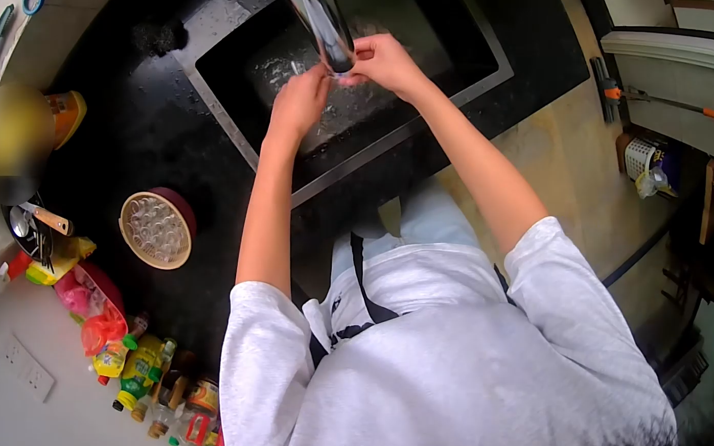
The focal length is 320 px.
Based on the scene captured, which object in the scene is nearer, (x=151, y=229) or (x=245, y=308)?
(x=245, y=308)

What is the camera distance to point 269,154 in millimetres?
389

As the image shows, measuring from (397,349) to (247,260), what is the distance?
20.3 cm

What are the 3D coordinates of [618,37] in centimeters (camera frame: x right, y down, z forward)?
(127.9, -85.8, 91.8)

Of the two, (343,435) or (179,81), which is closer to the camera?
(343,435)

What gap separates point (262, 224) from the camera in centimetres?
36.7

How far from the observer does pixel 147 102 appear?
47.3 cm

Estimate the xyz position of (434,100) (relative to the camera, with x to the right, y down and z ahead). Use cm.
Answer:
(9.6, -14.9, 35.7)

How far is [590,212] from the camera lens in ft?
4.979

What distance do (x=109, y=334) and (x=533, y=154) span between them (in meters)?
1.803

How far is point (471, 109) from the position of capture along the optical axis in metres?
0.511

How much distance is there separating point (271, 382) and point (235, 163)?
0.399m

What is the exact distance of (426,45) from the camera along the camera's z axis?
600 mm

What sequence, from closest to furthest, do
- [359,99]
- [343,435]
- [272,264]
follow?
[343,435] → [272,264] → [359,99]

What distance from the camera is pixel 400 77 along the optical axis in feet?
1.203

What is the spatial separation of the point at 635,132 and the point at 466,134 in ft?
5.870

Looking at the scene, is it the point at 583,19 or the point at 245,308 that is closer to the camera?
the point at 245,308

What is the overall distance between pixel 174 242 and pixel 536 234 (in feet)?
1.965

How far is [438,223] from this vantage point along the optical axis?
0.659 metres

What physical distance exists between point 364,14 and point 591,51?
1.410 meters

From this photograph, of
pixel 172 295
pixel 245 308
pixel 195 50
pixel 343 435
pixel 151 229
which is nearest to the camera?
pixel 343 435

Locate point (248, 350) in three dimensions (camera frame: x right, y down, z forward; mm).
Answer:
(-114, 136, 301)

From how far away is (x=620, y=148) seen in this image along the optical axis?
53.15 inches
